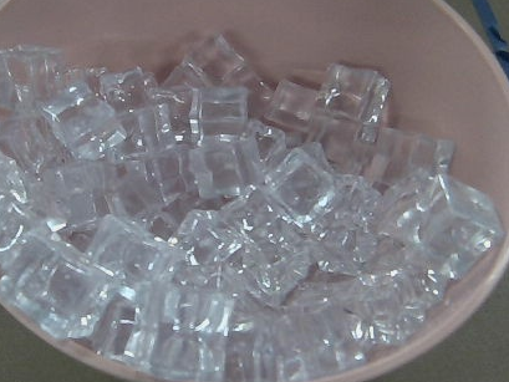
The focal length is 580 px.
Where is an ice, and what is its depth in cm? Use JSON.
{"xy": [219, 113], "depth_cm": 25.3}
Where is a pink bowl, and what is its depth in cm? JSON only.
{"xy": [303, 1], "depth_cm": 26.1}
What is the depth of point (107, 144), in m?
0.235
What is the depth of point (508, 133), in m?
0.198
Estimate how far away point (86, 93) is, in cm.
23.8
